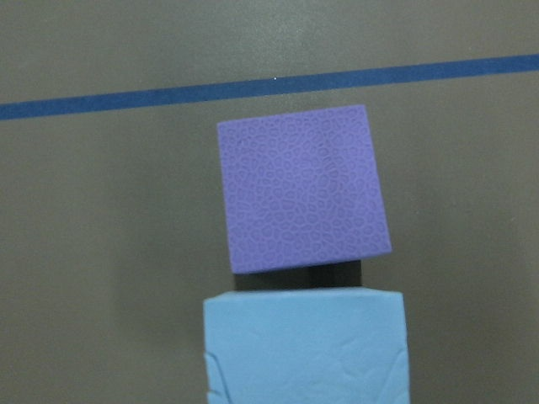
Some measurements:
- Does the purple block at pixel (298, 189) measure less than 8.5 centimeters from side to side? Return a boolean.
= True
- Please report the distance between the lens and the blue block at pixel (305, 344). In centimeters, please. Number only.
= 12.6
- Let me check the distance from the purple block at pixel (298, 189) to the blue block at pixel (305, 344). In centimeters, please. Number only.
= 5.6
